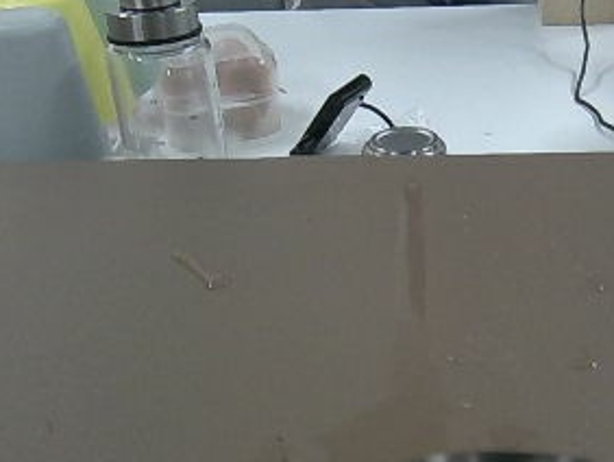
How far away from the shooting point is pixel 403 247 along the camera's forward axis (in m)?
0.437

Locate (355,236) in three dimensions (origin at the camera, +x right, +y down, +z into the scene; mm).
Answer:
(22, 2, 449)

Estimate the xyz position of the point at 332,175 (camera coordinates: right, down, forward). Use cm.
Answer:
(1.3, -2.8, 51.3)

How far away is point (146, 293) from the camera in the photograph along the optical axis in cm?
42.0

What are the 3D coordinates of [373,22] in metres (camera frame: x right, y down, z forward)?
(0.074, -0.226, 1.133)

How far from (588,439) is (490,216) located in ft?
0.537

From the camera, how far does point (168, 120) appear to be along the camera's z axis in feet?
1.945

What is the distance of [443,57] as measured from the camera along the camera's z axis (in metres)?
1.006

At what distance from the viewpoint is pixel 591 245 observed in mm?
424

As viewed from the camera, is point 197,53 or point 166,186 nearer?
point 166,186

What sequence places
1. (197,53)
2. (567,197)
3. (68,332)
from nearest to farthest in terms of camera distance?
(68,332), (567,197), (197,53)

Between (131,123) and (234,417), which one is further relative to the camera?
(131,123)

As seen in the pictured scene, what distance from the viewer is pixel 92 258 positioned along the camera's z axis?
0.452m

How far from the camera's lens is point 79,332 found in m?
0.397

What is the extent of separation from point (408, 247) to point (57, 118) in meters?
0.254

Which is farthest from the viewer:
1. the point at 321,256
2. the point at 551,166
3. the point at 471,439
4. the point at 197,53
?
the point at 197,53

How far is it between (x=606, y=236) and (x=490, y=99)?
0.478m

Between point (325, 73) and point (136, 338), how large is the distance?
0.637 m

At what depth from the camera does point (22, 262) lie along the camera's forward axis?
45.3cm

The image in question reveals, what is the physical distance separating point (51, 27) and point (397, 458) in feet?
1.236

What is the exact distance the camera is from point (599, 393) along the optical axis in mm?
330

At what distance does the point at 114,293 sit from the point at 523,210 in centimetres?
18.4

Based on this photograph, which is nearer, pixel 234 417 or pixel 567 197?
pixel 234 417
